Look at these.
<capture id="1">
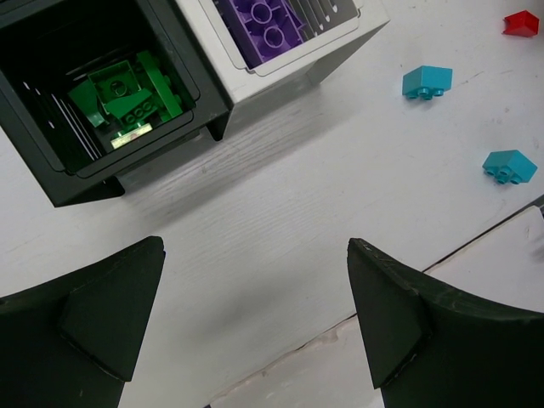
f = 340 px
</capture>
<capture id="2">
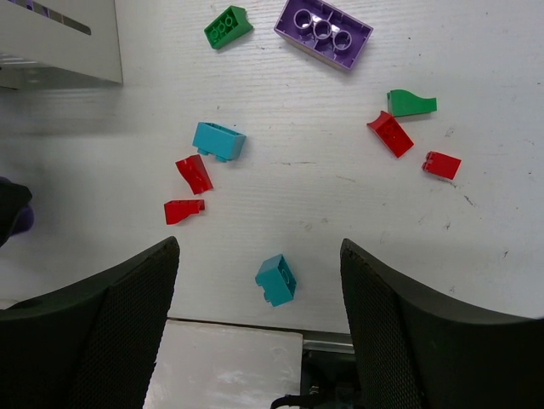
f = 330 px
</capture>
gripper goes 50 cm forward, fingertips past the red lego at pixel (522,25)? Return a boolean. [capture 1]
True
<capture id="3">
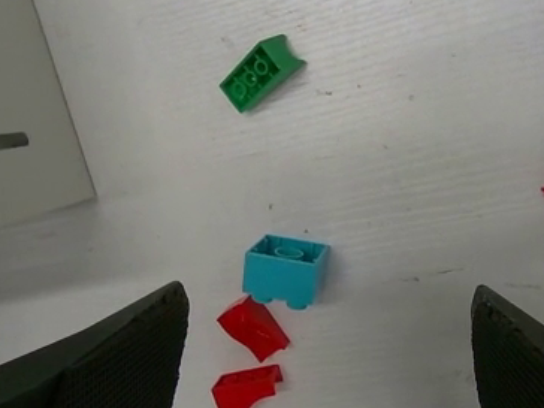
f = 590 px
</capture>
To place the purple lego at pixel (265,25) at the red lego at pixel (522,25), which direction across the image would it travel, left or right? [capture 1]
Right.
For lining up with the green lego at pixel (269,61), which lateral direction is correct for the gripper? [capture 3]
Left.
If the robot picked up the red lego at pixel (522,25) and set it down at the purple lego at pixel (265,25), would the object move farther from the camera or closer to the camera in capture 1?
Closer.
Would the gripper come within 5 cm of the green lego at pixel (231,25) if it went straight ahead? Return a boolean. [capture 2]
True
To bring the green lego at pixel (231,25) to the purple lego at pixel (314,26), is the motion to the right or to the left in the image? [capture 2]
Right.
